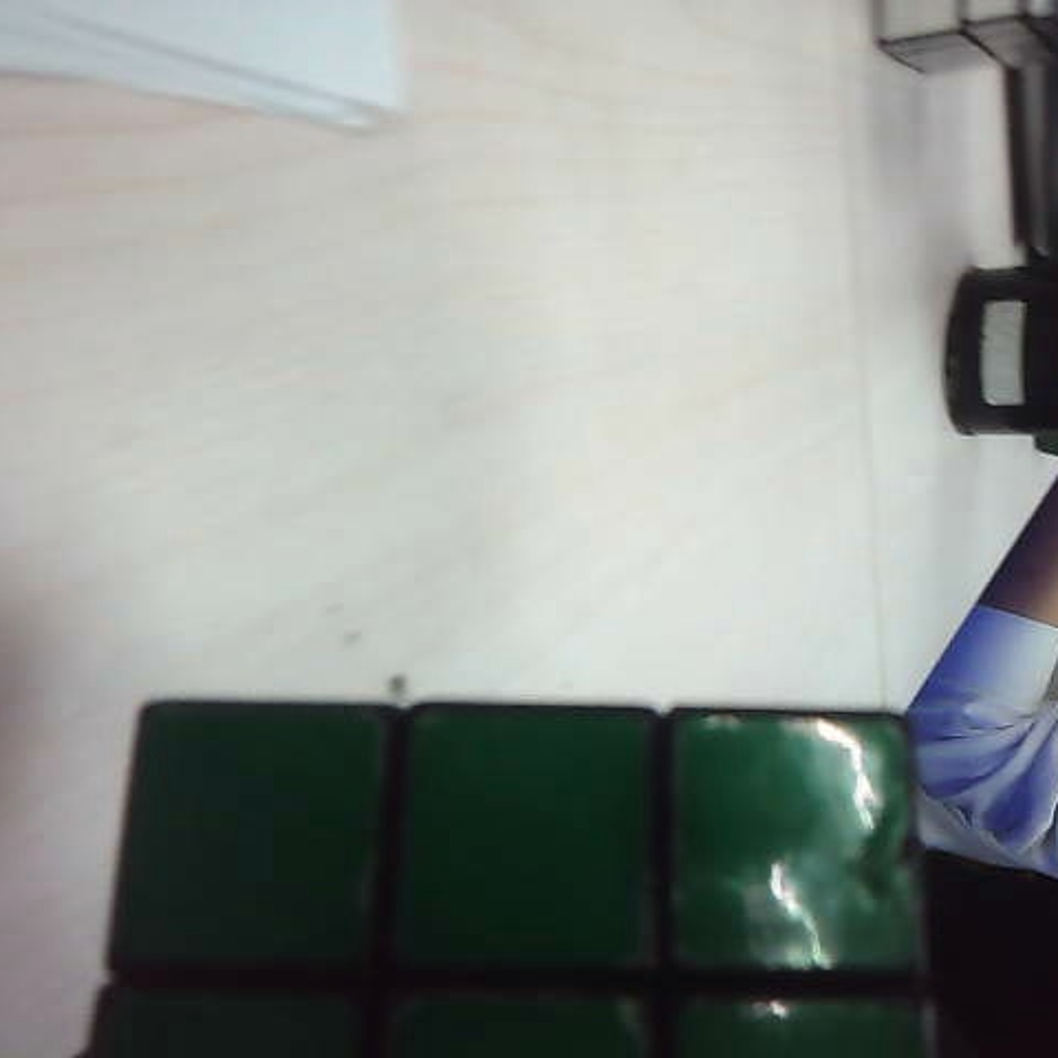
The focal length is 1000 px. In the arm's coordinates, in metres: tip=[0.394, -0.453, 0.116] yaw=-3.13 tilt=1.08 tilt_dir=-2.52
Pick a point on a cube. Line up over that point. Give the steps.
Cube: at (794, 871)
Spot straight below the gripper: (117, 811)
Error right in the picture ≈ -0.005 m, after correcting for the viewing angle (in raw pixels, the point is right of the landing spot)
Error up in the picture ≈ 0.012 m, after correcting for the viewing angle (in raw pixels, the point is below the landing spot)
Picture right, in the arm's axes = (cos(yaw), sin(yaw)) = (cos(-3.13), sin(-3.13)) = (-1.000, -0.012)
Picture up, in the arm's axes = (-sin(yaw), cos(yaw)) = (0.012, -1.000)
Move = error right · picture right + error up · picture up = -0.005 · (-1.000, -0.012) + 0.012 · (0.012, -1.000) = (0.005, -0.012) m
Goal = tip + move = (0.394, -0.453) + (0.005, -0.012) = (0.399, -0.465) m
Length of the move = √(0.005² + (-0.012)²) = 0.013 m
Lined up to begin with (within 0.02 m)? 0.013 < 0.02, so yes
